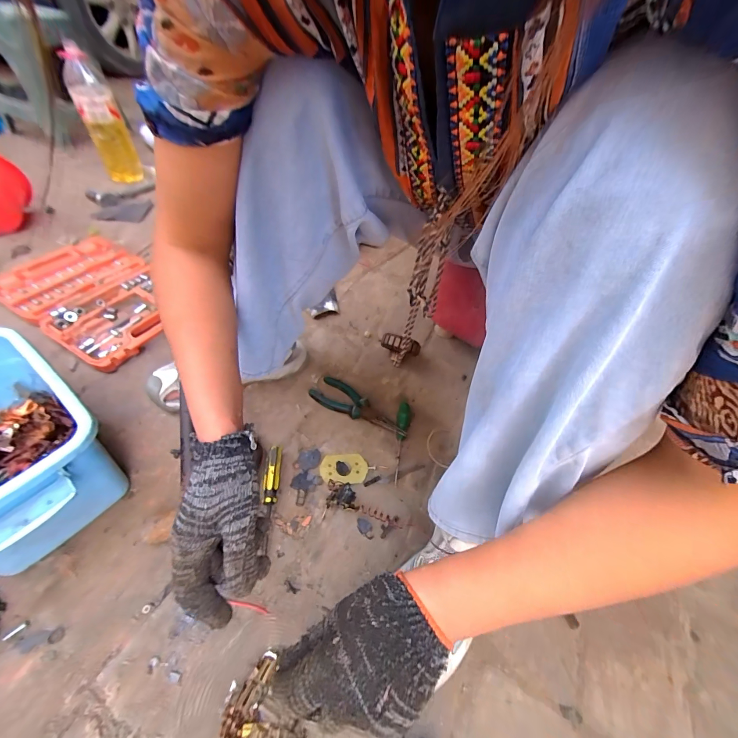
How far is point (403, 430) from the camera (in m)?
0.546
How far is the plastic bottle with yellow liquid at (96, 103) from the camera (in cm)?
97.4
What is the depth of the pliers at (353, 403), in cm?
59.2
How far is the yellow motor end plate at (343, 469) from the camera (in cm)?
52.4
